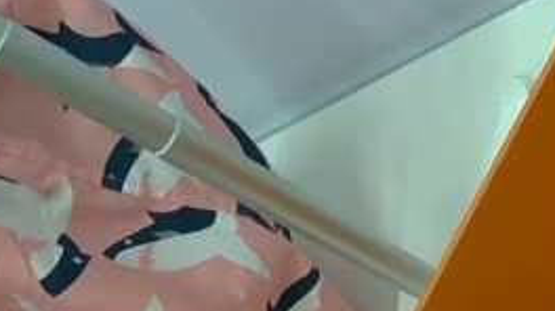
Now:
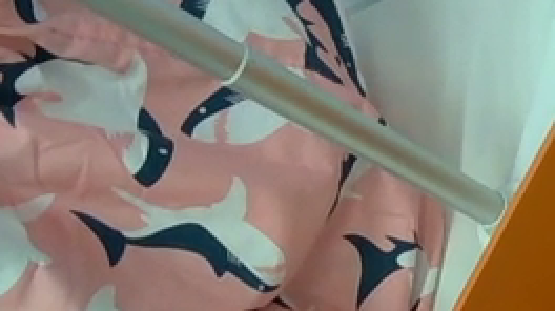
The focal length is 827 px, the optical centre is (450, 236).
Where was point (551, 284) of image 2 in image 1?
out of view
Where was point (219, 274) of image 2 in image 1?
out of view
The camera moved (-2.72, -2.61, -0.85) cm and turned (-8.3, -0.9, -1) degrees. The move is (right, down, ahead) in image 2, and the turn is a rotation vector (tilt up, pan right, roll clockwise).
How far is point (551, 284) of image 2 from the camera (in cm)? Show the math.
Match in image 1: out of view, so can't triangulate
Depth ≈ 41.2 cm
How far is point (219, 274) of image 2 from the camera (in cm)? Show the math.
Match in image 1: out of view, so can't triangulate
Depth ≈ 47.5 cm
